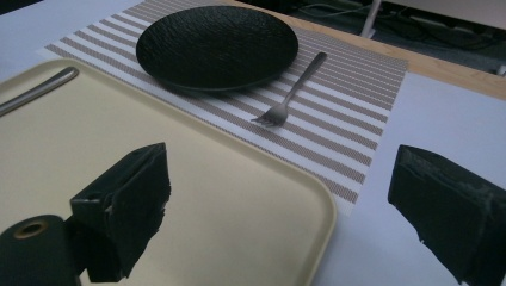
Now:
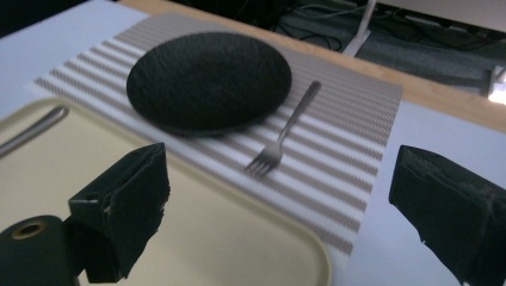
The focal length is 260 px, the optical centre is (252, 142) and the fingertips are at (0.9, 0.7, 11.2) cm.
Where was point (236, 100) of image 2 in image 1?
[243, 66]
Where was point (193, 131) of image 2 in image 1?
[201, 92]
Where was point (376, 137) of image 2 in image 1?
[381, 102]
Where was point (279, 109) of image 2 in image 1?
[285, 75]
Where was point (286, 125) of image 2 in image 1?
[292, 89]
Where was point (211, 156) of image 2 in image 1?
[218, 114]
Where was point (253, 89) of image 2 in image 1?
[260, 57]
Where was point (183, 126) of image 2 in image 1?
[190, 88]
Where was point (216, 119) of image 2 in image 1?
[223, 82]
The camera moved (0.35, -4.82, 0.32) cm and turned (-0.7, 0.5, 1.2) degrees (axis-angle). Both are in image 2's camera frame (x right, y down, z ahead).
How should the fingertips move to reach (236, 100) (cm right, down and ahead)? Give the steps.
Match in image 1: (243, 66)
Lens distortion: small
Without the rotation = (243, 66) rotated by (0.7, -0.5, -1.2) degrees = (239, 63)
Shift in y = 63 - 100 = -37 px
Pixels from centre = 63 - 142 = -79 px
Depth = (focal length * move down - pixels from centre * move ahead) / shift = (260 * (-4.82) - (-79) * 0.32) / (-37) = (-1253.2 - (-25.28)) / (-37) = -1227.92 / (-37) = 33.2 cm
Right of the camera = (x - centre x) * depth / focal length = (236 - 252) * 33.2 / 260 = -2.0 cm
Down from the camera = (y - centre y) * depth / focal length = (100 - 142) * 33.2 / 260 = -5.4 cm
From the fingertips = (right, down, depth) - fingertips = (-2.0, -5.4, 33.2) - (0.9, 0.7, 11.2) = (-2.9, -6.1, 22.0) cm
Is that point where the fingertips would close? no
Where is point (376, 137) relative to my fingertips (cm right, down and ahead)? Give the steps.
Match in image 1: (381, 102)
Lens distortion: small
Without the rotation = (381, 102) rotated by (0.7, -0.5, -1.2) degrees = (378, 96)
Shift in y = 96 - 137 = -41 px
Pixels from centre = 96 - 142 = -46 px
Depth = (focal length * move down - pixels from centre * move ahead) / shift = (260 * (-4.82) - (-46) * 0.32) / (-41) = (-1253.2 - (-14.72)) / (-41) = -1238.48 / (-41) = 30.2 cm
Right of the camera = (x - centre x) * depth / focal length = (376 - 252) * 30.2 / 260 = 14.4 cm
Down from the camera = (y - centre y) * depth / focal length = (137 - 142) * 30.2 / 260 = -0.6 cm
From the fingertips = (right, down, depth) - fingertips = (14.4, -0.6, 30.2) - (0.9, 0.7, 11.2) = (13.5, -1.3, 19.0) cm
Is that point where the fingertips would close? no
